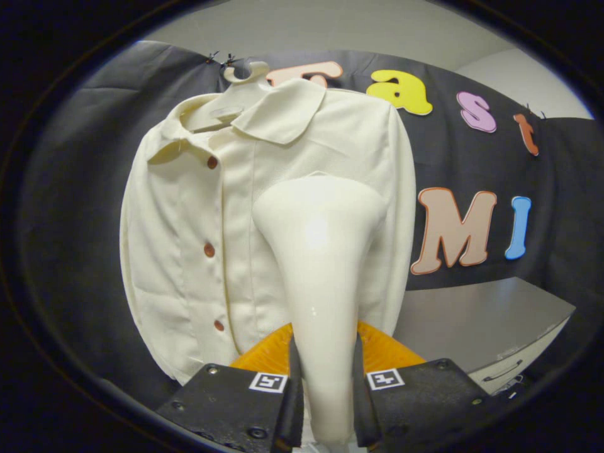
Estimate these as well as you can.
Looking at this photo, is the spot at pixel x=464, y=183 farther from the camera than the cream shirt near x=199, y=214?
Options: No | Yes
Yes
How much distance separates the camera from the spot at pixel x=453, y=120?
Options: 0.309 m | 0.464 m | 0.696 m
0.464 m
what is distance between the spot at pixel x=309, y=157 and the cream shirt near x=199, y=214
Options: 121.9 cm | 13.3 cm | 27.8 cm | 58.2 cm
13.3 cm
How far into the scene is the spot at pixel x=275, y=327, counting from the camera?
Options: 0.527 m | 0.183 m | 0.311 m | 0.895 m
0.183 m
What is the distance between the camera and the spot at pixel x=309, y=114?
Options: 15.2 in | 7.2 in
7.2 in
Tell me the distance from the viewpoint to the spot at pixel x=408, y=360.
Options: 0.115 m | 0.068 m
0.068 m
